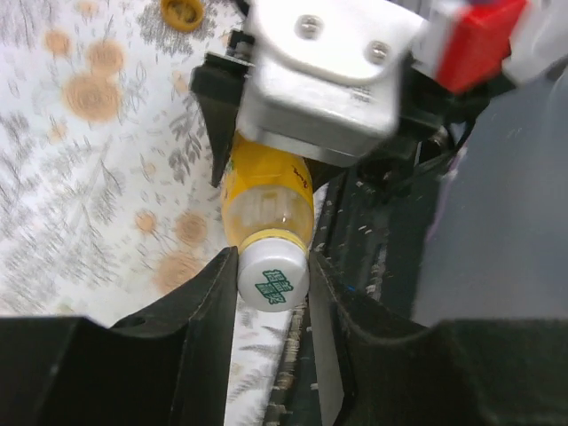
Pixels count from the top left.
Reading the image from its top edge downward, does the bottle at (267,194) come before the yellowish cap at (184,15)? no
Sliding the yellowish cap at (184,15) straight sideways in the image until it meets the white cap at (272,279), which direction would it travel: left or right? right
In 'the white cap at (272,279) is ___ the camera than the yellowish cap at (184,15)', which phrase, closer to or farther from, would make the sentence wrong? farther from
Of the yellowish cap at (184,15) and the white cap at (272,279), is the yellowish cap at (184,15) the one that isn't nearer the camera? yes
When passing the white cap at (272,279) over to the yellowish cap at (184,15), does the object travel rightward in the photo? no
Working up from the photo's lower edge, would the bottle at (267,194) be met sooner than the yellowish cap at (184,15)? yes
